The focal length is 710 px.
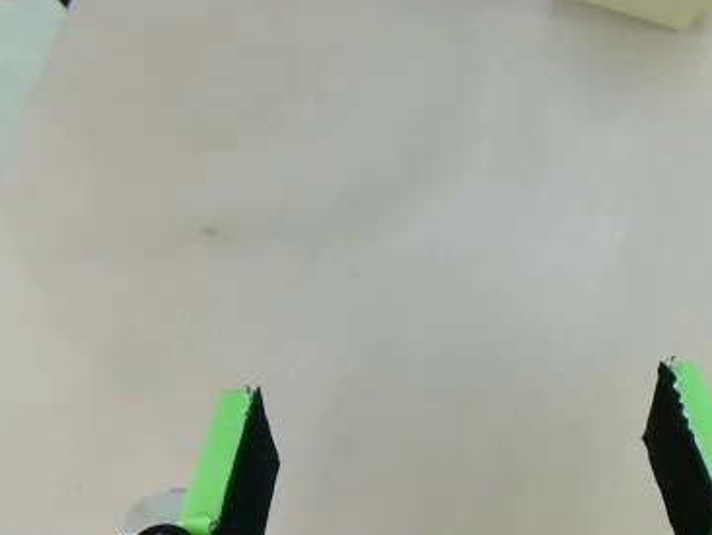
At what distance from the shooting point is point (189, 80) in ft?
1.444

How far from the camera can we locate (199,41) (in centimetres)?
44.1

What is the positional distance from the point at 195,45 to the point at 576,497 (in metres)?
0.370

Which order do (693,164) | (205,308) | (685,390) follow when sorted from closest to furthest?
(685,390) → (693,164) → (205,308)

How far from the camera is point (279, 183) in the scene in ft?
1.396

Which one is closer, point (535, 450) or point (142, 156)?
point (535, 450)

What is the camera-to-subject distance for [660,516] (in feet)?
1.238

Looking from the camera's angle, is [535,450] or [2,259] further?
[2,259]

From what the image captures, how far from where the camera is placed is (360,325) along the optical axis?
414mm

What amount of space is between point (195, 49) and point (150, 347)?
194 millimetres

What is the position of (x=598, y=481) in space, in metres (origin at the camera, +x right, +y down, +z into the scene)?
(0.140, 0.127, 0.385)

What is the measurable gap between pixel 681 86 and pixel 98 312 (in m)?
0.396

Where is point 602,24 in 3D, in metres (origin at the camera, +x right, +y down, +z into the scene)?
(0.150, -0.149, 0.397)

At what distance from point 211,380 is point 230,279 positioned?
0.064 metres

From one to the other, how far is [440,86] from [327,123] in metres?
0.072

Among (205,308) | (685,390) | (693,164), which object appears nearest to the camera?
(685,390)

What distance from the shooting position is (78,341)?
0.445 m

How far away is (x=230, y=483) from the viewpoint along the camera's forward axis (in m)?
0.117

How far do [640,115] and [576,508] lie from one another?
238 millimetres

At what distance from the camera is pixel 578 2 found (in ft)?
1.313

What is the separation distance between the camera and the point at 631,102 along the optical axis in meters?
0.392

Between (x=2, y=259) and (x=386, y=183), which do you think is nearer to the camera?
(x=386, y=183)

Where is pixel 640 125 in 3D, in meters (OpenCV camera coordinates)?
(0.169, -0.084, 0.390)
